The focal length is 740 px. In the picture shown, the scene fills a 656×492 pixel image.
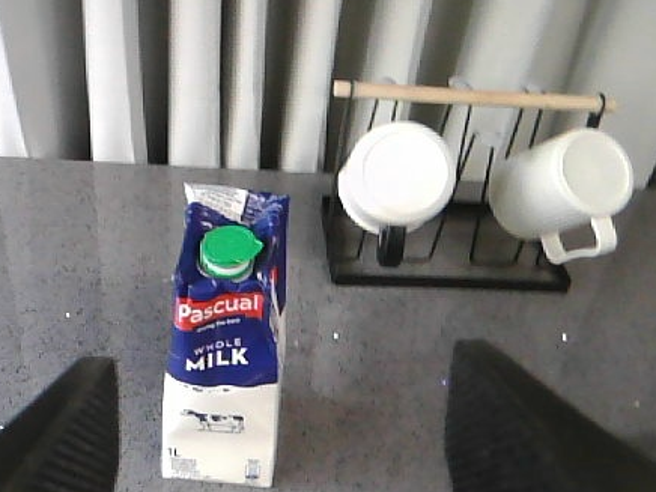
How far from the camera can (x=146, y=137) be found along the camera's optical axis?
2.683ft

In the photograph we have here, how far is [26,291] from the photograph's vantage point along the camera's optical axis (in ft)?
2.08

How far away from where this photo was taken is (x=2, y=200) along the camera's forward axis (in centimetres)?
72.6

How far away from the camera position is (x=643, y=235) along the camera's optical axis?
811 millimetres

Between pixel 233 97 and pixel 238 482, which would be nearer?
pixel 238 482

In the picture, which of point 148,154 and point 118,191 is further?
point 148,154

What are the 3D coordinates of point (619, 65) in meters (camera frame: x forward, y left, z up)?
(0.792, -0.309, 0.193)

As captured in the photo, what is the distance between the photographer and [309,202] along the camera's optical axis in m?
0.79

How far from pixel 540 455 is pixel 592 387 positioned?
1.921 ft

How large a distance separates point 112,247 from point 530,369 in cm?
39.2

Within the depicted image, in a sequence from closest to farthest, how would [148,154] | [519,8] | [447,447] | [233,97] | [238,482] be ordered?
[447,447]
[238,482]
[519,8]
[233,97]
[148,154]

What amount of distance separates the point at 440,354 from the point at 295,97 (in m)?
0.32

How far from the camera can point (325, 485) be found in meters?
0.52

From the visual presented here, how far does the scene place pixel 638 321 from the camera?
699mm

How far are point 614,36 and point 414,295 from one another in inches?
13.84

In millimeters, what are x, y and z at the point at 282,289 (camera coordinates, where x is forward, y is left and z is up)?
(467, 29, -28)

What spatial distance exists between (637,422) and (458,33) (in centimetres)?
41.5

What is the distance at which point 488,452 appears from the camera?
0.10 metres

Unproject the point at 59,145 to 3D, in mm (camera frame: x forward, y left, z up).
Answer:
(808, 298, 112)

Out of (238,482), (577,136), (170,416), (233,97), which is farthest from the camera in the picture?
(233,97)

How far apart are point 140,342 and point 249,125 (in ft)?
0.96

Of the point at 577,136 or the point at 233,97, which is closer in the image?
the point at 577,136

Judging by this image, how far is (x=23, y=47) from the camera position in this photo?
71.9cm
